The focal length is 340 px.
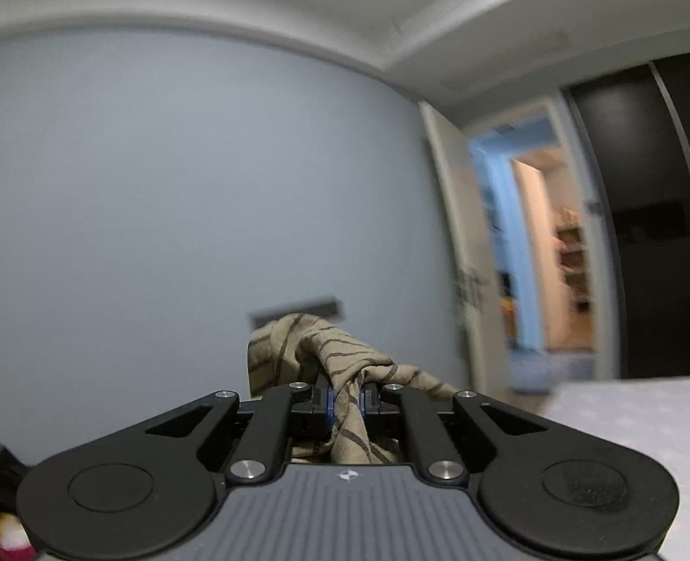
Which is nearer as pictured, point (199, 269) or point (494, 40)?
point (199, 269)

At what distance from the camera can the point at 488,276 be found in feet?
6.101

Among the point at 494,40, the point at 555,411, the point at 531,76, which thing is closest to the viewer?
the point at 555,411

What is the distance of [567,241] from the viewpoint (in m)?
3.147

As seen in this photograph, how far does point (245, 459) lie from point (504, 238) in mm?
3175

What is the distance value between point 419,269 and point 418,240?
0.505ft

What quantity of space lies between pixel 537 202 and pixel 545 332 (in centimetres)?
124.9

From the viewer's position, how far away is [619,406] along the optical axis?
0.841 metres

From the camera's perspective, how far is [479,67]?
5.406 feet

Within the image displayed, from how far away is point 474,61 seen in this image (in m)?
1.597

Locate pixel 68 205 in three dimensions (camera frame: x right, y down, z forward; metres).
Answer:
(-0.878, -0.250, 0.789)

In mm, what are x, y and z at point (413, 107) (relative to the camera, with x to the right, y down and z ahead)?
(414, -1060, 1855)

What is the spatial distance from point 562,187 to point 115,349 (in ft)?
13.321

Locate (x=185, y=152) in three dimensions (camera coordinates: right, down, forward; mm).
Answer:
(-570, -460, 1053)

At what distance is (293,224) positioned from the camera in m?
1.278

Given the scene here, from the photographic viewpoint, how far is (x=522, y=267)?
2.730 meters

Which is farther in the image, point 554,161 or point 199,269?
point 554,161

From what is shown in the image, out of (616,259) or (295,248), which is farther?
(616,259)

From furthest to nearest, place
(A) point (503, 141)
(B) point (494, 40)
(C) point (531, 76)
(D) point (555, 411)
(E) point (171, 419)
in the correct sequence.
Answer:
(A) point (503, 141) → (C) point (531, 76) → (B) point (494, 40) → (D) point (555, 411) → (E) point (171, 419)

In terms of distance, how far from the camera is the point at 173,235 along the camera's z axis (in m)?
1.005

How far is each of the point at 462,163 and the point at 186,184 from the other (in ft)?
5.117

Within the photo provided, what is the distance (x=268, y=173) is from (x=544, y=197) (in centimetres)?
294.4

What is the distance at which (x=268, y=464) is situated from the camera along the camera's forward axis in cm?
6.0
